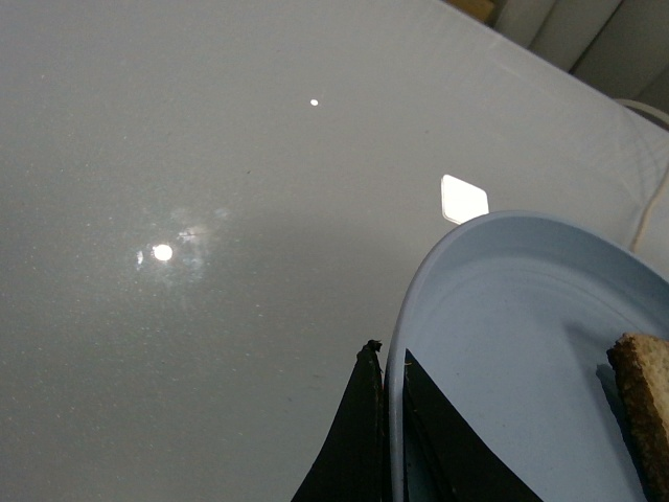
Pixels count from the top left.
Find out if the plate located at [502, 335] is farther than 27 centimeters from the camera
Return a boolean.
false

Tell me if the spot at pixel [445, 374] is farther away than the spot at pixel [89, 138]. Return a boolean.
false

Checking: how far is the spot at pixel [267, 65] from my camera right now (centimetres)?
33.0 centimeters

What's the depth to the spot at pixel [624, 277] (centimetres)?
17.1 centimeters

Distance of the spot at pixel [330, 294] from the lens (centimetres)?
24.6 centimeters

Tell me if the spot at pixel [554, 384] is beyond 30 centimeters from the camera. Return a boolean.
false

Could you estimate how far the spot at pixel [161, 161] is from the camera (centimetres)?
24.3 centimeters

